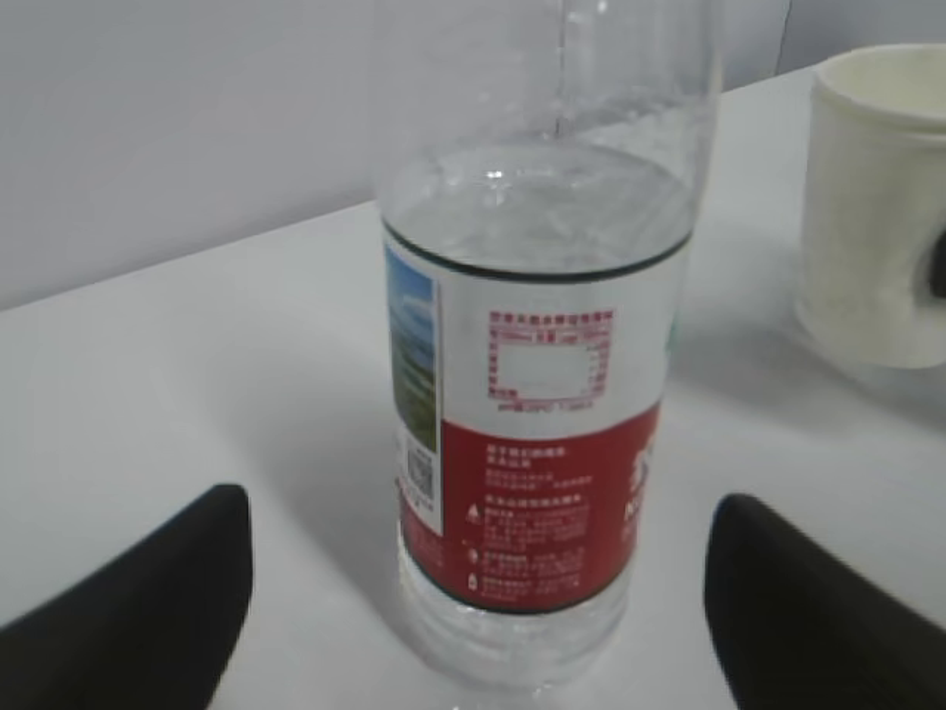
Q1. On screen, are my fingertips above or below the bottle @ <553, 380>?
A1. below

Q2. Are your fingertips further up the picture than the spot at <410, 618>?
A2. yes

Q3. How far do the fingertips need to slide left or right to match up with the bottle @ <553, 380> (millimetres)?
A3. 12 millimetres right

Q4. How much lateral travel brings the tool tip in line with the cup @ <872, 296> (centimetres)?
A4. 12.2 centimetres right

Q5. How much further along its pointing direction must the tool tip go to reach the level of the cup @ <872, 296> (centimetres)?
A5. 11.8 centimetres

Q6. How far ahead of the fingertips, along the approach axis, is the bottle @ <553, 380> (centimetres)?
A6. 1.6 centimetres

